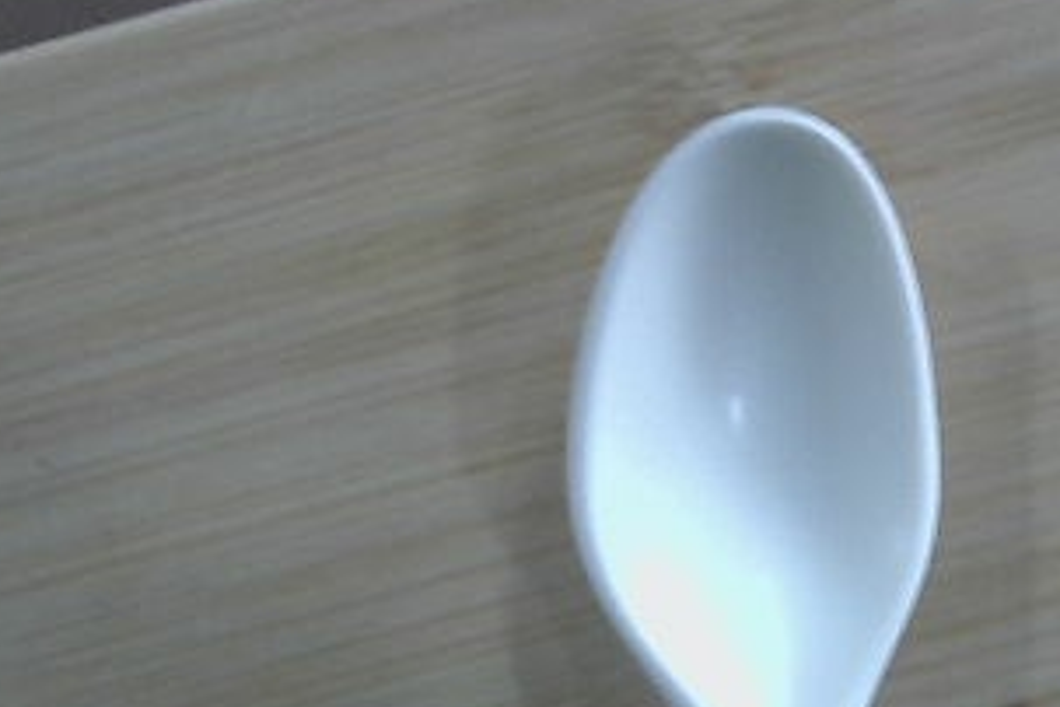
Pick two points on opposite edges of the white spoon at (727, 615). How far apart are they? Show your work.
Actual size: about 2.6 cm
Endpoints: (610, 615), (907, 615)
Apparent size = 907 - 610 = 297 px
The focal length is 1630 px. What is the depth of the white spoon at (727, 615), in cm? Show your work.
Depth = focal length * actual size / apparent size = 1630 * 2.6 / 297 = 14.3 cm
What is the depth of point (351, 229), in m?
0.161
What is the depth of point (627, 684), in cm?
15.9
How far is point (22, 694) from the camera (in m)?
0.162
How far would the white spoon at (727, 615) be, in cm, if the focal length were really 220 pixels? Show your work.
Depth = focal length * actual size / apparent size = 220 * 2.6 / 297 = 1.9 cm
